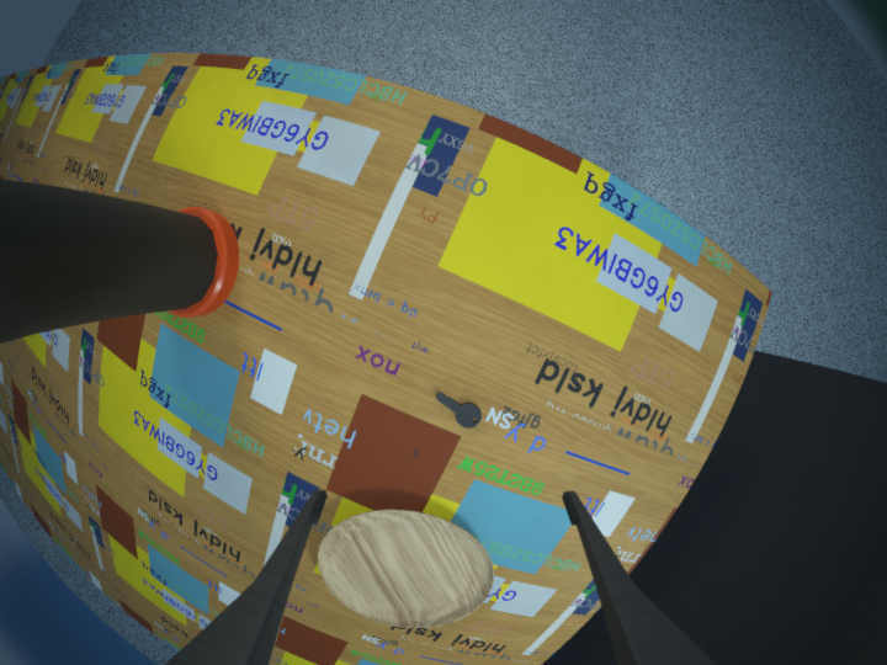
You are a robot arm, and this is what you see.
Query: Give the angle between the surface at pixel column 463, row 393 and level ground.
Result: 0 deg.
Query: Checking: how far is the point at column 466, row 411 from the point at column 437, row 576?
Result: 166 mm.
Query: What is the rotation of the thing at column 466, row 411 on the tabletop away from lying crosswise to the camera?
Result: 35 deg.
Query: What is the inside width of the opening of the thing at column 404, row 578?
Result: 155 mm.
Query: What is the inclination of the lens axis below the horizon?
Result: 84 deg.
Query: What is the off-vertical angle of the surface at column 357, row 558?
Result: 90 deg.
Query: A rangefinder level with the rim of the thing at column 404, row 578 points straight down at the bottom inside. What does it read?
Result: 10 mm.
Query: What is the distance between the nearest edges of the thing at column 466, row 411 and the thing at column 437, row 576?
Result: 77 mm.
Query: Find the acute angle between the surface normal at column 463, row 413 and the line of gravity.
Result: 1 deg.
